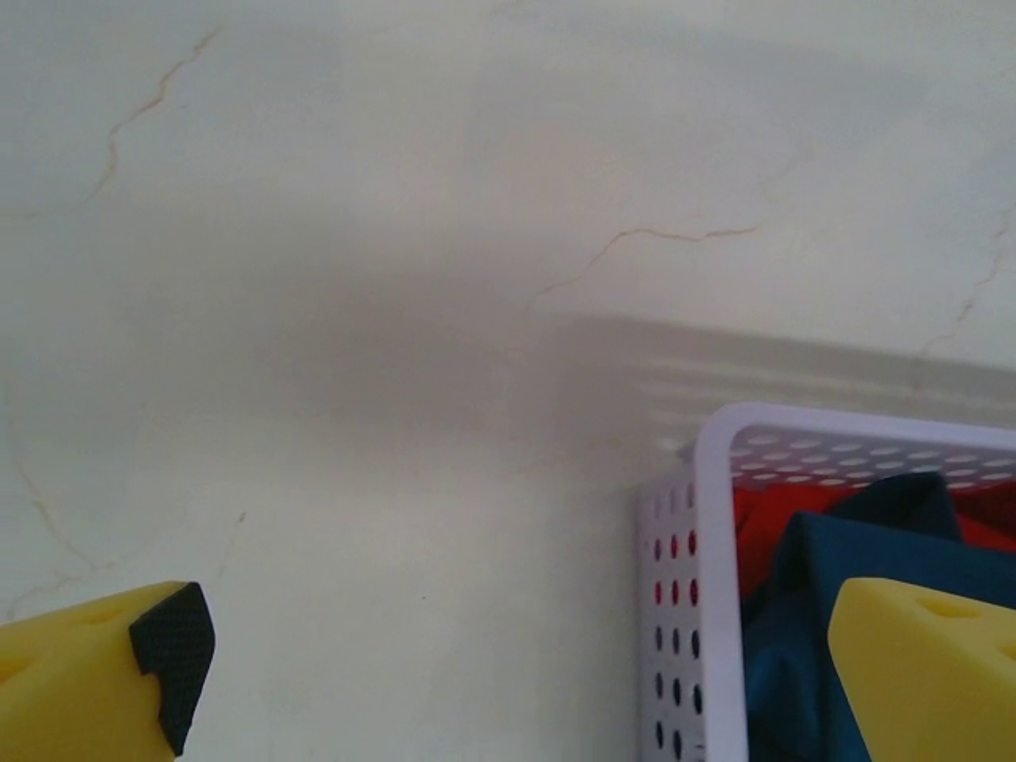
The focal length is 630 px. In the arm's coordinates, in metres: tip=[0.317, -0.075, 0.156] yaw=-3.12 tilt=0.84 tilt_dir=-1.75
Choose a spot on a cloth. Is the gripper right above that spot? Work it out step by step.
Cloth: at (894, 531)
Going straight down, the gripper lands at: (434, 616)
Offset right in the image ≈ 0.145 m
Offset up in the image ≈ 0.025 m
Image right, in the arm's axes = (cos(yaw), sin(yaw)) = (cos(-3.12), sin(-3.12)) = (-1.000, -0.022)
Image up, in the arm's axes = (-sin(yaw), cos(yaw)) = (0.022, -1.000)
Move = offset right * image right + offset up * image up = 0.145 * (-1.000, -0.022) + 0.025 * (0.022, -1.000) = (-0.144, -0.028) m
New position = tip + move = (0.317, -0.075) + (-0.144, -0.028) = (0.173, -0.103) m
Length of the move = sqrt((-0.144)^2 + (-0.028)^2) = 0.147 m
Lined up (within 0.02 m)? 0.147 >= 0.02, so no
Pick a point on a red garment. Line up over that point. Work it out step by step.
Red garment: at (986, 508)
Going straight down, the gripper lands at: (434, 616)
Offset right in the image ≈ 0.221 m
Offset up in the image ≈ 0.039 m
Image right, in the arm's axes = (cos(yaw), sin(yaw)) = (cos(-3.12), sin(-3.12)) = (-1.000, -0.022)
Image up, in the arm's axes = (-sin(yaw), cos(yaw)) = (0.022, -1.000)
Move = offset right * image right + offset up * image up = 0.221 * (-1.000, -0.022) + 0.039 * (0.022, -1.000) = (-0.220, -0.044) m
New position = tip + move = (0.317, -0.075) + (-0.220, -0.044) = (0.097, -0.119) m
Length of the move = sqrt((-0.220)^2 + (-0.044)^2) = 0.224 m
Lined up before the move (within 0.02 m)? 0.224 >= 0.02, so no
